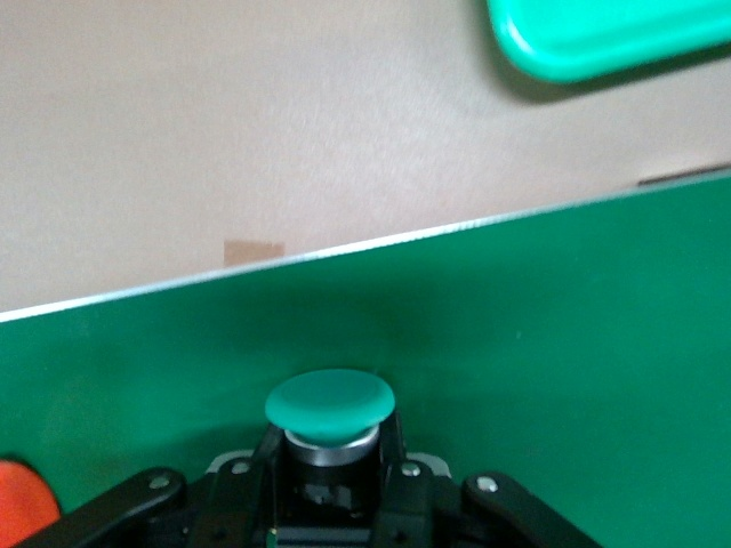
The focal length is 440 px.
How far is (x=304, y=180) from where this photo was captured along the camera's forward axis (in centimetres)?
21.2

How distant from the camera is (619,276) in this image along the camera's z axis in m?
0.143

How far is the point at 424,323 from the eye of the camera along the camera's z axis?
0.480ft

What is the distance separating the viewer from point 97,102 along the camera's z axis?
209 millimetres

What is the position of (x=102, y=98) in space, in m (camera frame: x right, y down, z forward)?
(-0.127, -0.085, 0.209)

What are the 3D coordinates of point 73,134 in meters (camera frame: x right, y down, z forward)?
(-0.142, -0.068, 0.211)

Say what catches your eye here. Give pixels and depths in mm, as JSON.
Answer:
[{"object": "round green cap", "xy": [329, 408], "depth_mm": 132}]

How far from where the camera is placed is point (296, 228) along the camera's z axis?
21.4cm

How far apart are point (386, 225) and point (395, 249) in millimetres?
71

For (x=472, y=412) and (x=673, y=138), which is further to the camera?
(x=673, y=138)

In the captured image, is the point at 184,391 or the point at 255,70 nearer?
the point at 184,391

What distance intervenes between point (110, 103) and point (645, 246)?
0.235 m

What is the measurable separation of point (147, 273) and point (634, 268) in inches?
8.27

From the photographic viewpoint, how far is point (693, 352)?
0.476 feet

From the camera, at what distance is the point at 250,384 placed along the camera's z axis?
15.0 centimetres

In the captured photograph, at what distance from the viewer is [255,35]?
0.204 m

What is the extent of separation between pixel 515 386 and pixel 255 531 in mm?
94

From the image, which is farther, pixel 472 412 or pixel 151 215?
pixel 151 215
